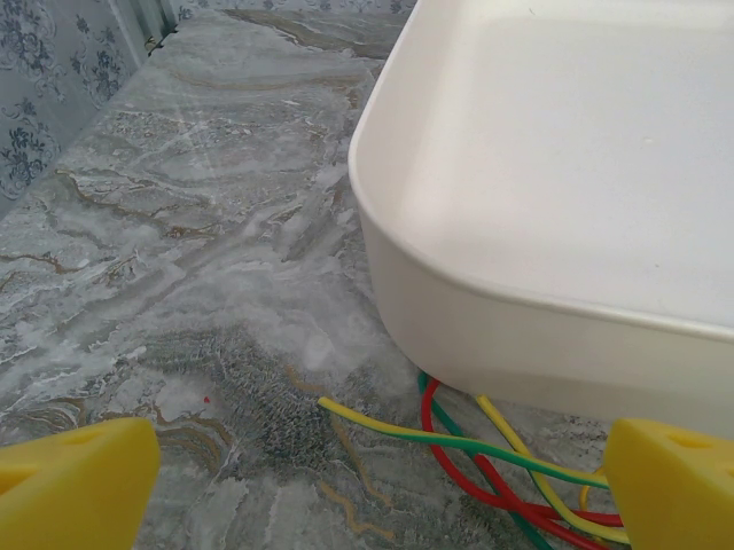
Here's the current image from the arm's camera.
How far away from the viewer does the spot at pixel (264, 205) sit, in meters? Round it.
0.23 meters.
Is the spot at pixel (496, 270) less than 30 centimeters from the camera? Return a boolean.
True
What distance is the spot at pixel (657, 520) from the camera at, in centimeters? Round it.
8 centimeters.
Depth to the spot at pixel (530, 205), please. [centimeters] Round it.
22 centimeters.
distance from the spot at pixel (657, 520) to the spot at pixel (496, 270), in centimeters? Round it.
13 centimeters.
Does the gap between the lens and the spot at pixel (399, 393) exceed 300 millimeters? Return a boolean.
False
